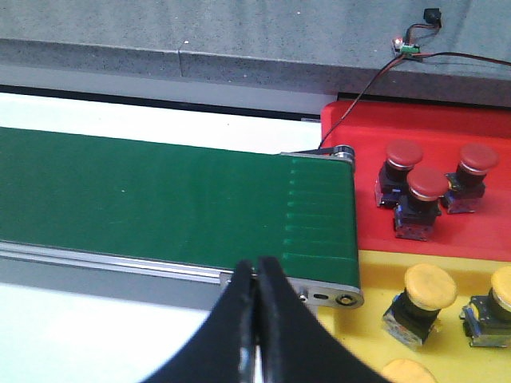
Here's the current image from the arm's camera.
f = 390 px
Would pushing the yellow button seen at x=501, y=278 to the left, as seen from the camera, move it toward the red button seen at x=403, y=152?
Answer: yes
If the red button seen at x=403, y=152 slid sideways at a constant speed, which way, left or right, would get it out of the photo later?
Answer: left
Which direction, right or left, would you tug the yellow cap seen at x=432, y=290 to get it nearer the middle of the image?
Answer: left
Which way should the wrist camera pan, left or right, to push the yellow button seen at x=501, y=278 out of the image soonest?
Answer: left
